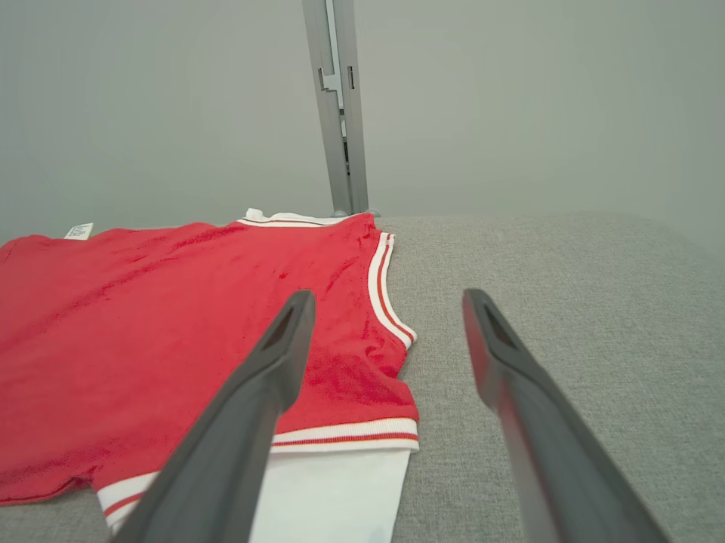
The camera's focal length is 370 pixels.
- What depth would a depth sensor at the camera report for the garment at pixel [118, 331], in inches? Just the number.
= 11.1
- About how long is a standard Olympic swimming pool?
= 50 metres
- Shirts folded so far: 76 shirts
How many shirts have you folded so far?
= 76 shirts
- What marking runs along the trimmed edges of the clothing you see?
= The white trim has a thin red stripe running along it.
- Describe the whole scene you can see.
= A red garment with white-and-red striped trim lies on a grey, fabric-like surface, mostly on the left. Behind it are a plain pale grey panel and an upright grey metal post. Two dark gripper fingers reach in from the bottom of the view.
- In terms of distance to the camera, which is greater: the surface at [260, 435] or the surface at [123, 130]?
= surface at [123, 130]
- Tell me the distance from the viewpoint to the surface at [666, 202]. Answer in inches. Just the number.
= 26.2
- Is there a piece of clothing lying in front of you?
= Yes, there is.
